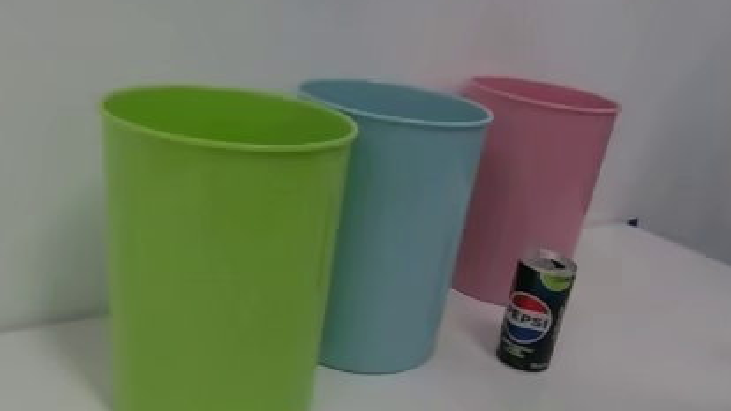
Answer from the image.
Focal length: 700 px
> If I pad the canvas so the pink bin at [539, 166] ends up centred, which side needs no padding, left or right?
left
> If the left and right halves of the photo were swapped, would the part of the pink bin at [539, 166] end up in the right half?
no
